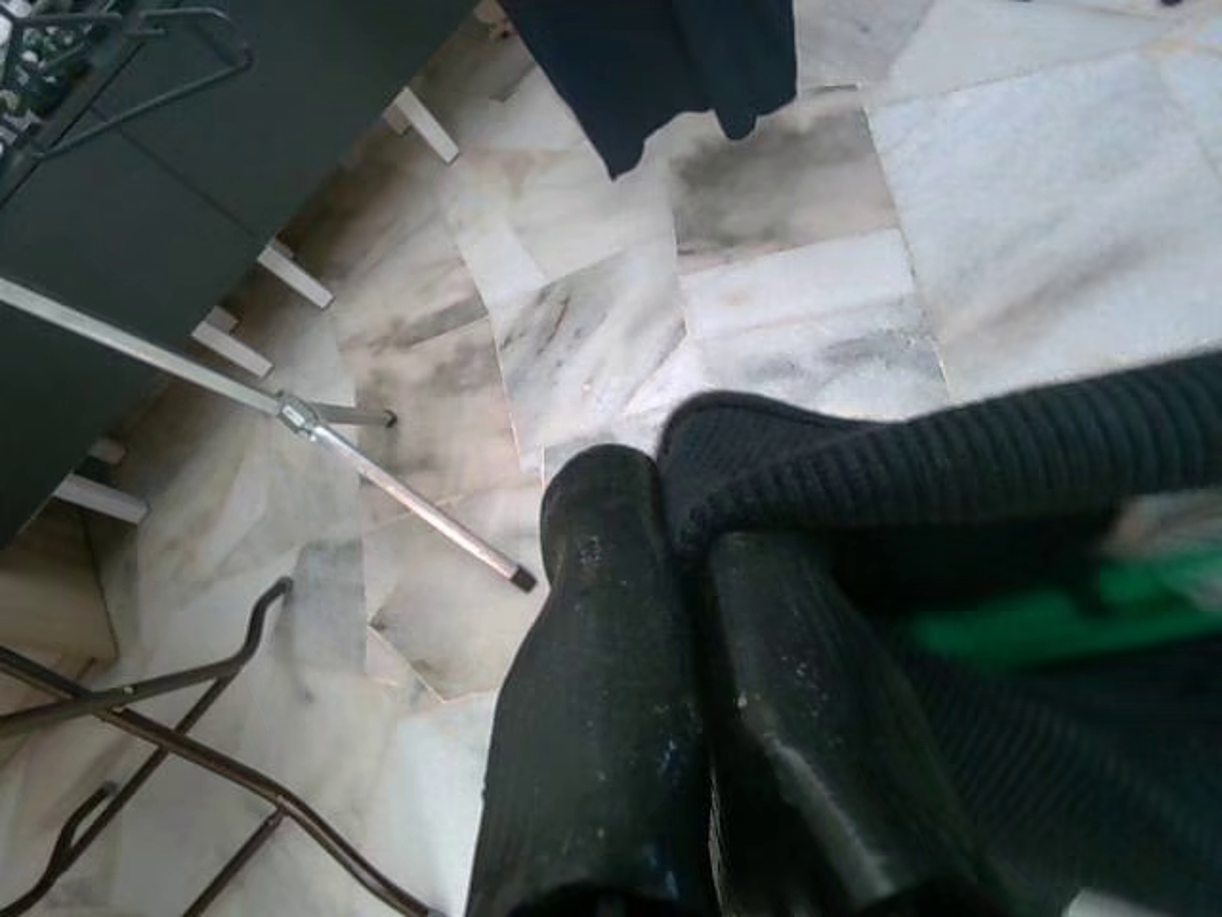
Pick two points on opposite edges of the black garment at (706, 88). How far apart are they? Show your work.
True span ≈ 29.7 cm
Edge pixels: (556, 88), (795, 88)
Apparent span = 795 − 556 = 239 px
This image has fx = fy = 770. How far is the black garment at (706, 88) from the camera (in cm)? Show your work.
Distance from the camera = focal length × true span ÷ apparent span = 770 × 29.7 ÷ 239 = 95.7 cm
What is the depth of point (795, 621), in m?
0.06
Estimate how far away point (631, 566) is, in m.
0.07
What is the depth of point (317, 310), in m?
1.46
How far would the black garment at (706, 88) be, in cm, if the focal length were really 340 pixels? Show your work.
Distance from the camera = focal length × true span ÷ apparent span = 340 × 29.7 ÷ 239 = 42.3 cm
